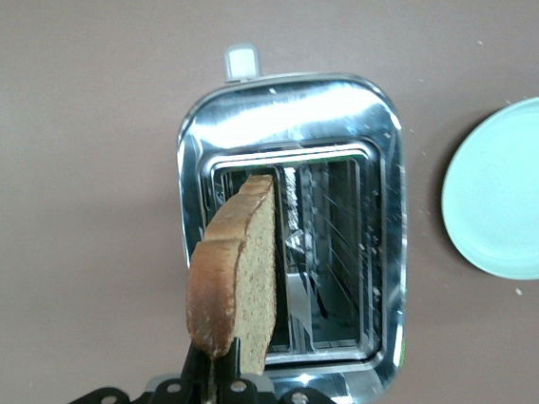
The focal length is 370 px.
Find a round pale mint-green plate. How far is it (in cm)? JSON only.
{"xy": [491, 182], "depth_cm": 40.8}
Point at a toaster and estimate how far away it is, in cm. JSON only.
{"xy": [320, 131], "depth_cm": 23.2}
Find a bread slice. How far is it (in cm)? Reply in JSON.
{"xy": [231, 304], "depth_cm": 14.1}
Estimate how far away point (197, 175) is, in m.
0.24
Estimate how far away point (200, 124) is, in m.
0.23
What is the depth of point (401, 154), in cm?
23.8
